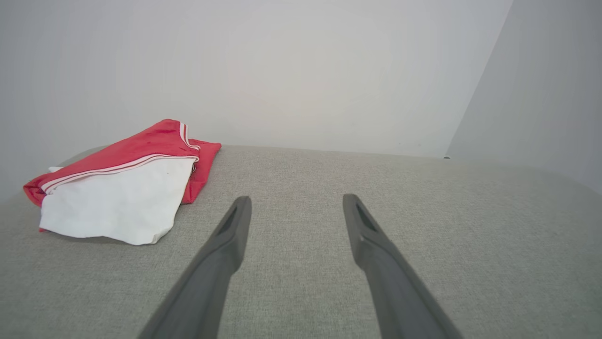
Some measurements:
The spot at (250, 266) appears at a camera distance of 21.2 centimeters.
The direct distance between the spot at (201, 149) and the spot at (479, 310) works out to 38.7 centimeters.
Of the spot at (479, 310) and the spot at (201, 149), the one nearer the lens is the spot at (479, 310).
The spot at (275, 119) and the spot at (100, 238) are 44.6 centimeters apart.
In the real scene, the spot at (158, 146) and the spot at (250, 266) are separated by 21.9 centimeters, point to point.
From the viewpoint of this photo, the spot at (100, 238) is 22.6 centimeters away.
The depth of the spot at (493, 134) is 70.2 centimeters.
